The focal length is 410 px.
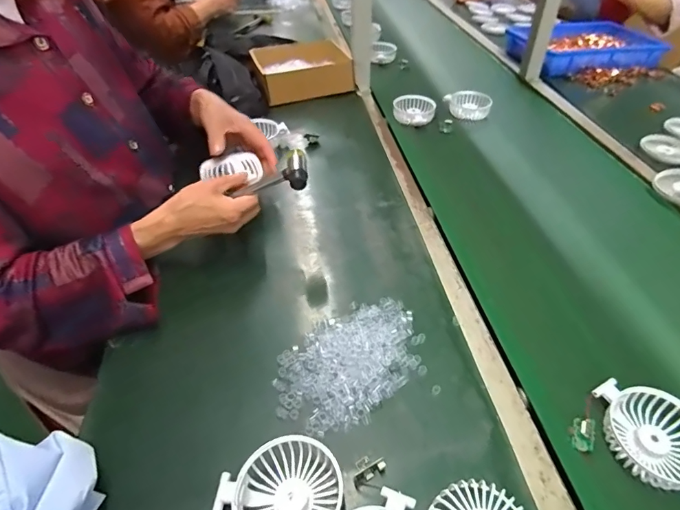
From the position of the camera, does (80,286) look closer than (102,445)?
No

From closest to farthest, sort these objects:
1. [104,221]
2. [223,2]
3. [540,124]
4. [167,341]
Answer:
[167,341] < [104,221] < [540,124] < [223,2]

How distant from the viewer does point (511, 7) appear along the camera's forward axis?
5.119 ft

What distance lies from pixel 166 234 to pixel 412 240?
0.329 m

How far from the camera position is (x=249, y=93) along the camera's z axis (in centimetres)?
92.4

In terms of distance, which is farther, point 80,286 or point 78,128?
point 78,128

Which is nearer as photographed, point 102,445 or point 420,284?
point 102,445

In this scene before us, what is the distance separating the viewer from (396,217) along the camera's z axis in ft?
2.120

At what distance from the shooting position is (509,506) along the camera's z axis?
1.079 feet

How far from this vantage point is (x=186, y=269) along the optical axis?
584 millimetres

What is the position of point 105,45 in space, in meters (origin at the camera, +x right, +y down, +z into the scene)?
(-0.364, -0.329, 0.677)

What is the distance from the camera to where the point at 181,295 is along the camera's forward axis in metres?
0.561

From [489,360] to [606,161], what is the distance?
569 millimetres

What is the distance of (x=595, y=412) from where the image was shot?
41.2 cm

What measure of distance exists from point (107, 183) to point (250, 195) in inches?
7.72

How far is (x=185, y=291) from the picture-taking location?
0.564m

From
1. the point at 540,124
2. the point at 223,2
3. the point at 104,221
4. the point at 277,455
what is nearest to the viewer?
the point at 277,455

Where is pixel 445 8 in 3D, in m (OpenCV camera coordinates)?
(0.422, -0.983, 1.627)

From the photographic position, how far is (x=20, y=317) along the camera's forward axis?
479 millimetres

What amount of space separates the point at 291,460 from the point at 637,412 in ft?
1.149

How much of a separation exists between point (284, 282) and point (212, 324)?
4.09 inches

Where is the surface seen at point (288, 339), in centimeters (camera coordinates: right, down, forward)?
(-6.1, 10.1, 50.3)

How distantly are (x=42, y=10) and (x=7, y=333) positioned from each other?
14.95 inches
